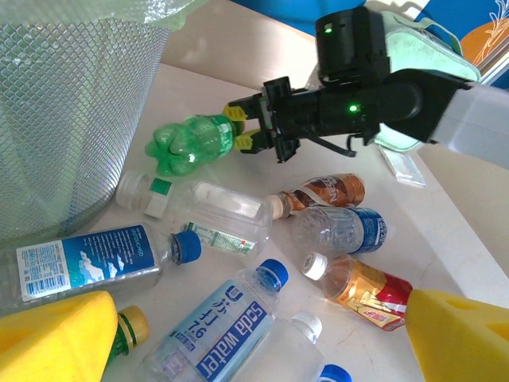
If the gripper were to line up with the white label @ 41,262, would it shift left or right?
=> Left.
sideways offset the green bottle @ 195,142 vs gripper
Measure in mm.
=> Left by 72 millimetres.
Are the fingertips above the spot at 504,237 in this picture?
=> No.
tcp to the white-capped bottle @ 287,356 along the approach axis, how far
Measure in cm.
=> 10.2 centimetres.
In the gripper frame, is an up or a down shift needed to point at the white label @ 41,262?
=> Down.
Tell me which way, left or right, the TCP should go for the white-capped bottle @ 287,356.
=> Right.
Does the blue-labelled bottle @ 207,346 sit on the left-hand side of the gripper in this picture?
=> Yes.
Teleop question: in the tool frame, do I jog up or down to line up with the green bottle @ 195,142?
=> Down.
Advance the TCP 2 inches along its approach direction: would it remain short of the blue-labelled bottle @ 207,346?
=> Yes.
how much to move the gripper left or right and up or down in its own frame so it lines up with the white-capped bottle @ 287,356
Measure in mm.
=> Right by 24 millimetres, down by 161 millimetres.
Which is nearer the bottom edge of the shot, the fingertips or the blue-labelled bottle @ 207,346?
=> The blue-labelled bottle @ 207,346.
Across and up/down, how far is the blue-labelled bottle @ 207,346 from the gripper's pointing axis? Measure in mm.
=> Left by 37 millimetres, down by 132 millimetres.
